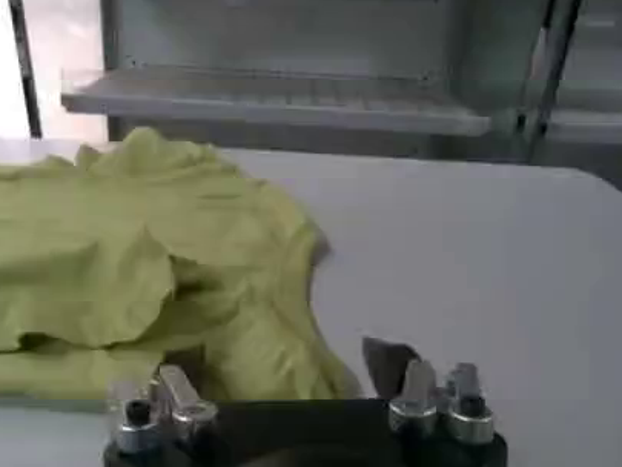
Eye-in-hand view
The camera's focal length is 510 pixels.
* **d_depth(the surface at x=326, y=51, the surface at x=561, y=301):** 105.5cm
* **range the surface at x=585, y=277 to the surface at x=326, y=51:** 115.2cm
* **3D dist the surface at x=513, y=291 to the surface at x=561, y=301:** 2.7cm
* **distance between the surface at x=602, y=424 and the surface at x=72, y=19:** 172.3cm
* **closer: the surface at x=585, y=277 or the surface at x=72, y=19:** The surface at x=585, y=277
